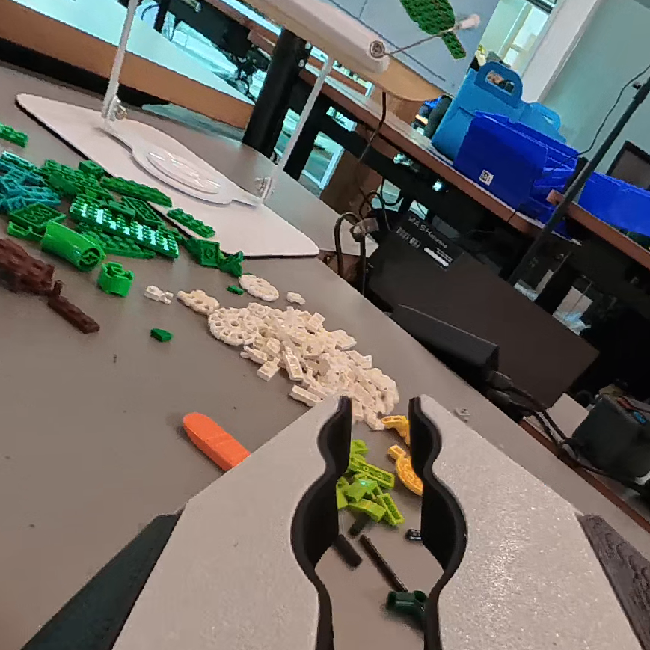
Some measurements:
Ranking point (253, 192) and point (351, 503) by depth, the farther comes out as point (253, 192).
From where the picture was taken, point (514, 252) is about 1911 millimetres away.
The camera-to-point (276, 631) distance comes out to 70 millimetres.
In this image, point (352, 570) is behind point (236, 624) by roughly 159 millimetres.
